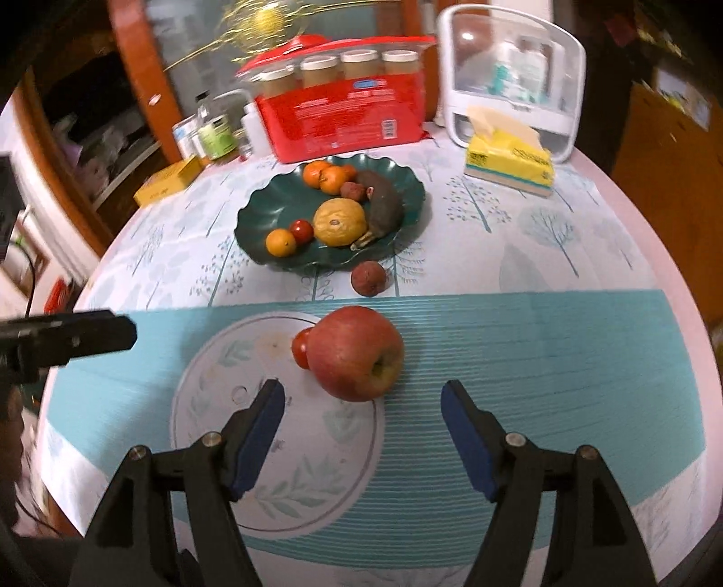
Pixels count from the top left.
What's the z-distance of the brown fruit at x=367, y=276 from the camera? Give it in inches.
9in.
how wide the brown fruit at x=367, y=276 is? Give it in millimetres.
31mm.
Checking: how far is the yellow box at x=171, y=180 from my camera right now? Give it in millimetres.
476mm.
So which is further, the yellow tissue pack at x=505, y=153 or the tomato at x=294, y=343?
The yellow tissue pack.
